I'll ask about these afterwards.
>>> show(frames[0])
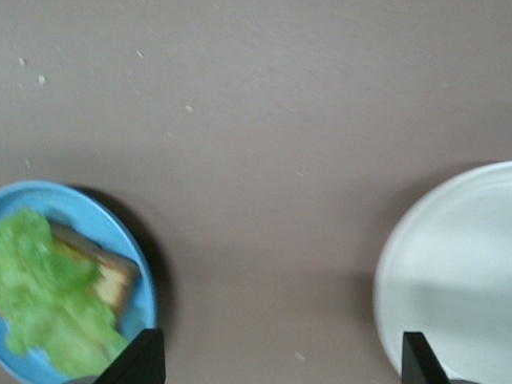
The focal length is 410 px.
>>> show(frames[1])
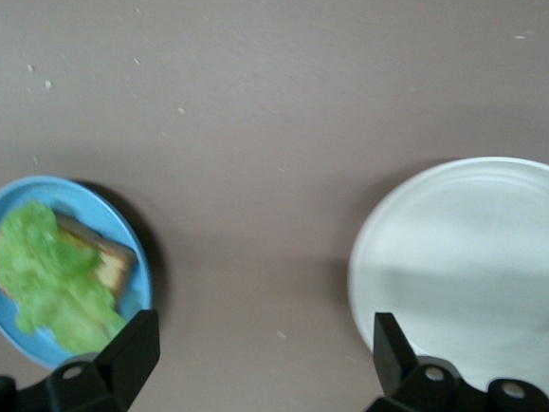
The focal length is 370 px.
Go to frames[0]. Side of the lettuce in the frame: left.
